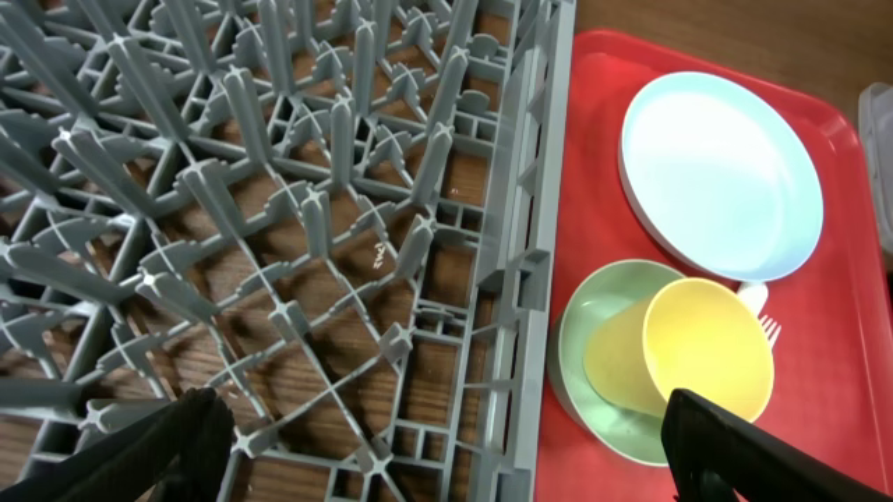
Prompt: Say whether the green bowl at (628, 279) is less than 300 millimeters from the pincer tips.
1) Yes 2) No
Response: 1

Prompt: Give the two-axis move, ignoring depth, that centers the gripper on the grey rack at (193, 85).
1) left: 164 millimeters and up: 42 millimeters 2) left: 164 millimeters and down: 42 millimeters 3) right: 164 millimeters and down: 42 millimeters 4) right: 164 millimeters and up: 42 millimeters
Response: 1

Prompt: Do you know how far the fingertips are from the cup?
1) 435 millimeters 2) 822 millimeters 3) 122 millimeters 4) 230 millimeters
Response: 4

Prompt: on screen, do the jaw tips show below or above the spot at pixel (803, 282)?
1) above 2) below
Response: 2

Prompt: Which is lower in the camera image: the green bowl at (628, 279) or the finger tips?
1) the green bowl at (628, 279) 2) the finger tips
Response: 2

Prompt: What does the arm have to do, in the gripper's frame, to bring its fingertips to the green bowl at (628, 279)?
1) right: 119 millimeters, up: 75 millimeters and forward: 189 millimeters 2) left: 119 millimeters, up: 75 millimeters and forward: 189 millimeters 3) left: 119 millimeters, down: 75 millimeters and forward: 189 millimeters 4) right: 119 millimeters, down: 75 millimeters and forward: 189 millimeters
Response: 4

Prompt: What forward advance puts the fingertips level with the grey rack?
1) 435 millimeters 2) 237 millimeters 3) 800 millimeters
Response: 2

